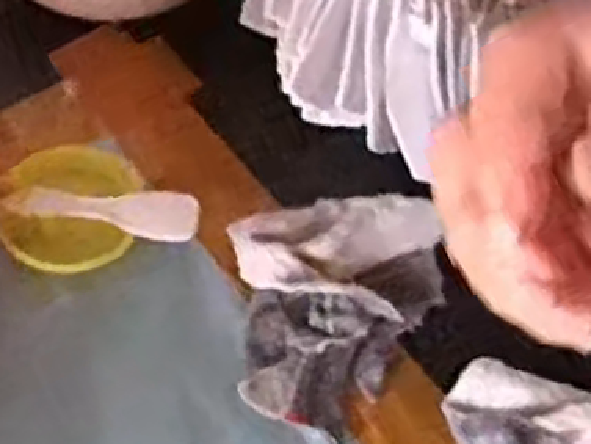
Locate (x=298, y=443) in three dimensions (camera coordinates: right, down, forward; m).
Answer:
(0.001, 0.087, 0.416)

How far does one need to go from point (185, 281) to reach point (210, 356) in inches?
1.47

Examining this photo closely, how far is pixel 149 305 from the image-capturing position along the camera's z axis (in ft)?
1.461

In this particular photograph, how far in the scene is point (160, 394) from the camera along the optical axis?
1.393 feet

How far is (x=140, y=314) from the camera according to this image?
17.43 inches

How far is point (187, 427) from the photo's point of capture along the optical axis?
1.367 feet

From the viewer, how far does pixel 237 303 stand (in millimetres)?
451

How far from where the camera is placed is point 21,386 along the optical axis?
1.388 ft

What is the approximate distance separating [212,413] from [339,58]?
0.173m

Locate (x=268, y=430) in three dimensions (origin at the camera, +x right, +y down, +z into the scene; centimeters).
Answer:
(-1.1, 8.2, 41.7)

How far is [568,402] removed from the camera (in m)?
0.420

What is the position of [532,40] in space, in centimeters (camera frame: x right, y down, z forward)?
(4.4, -3.4, 21.3)

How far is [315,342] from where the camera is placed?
437mm

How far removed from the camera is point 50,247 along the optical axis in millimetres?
456
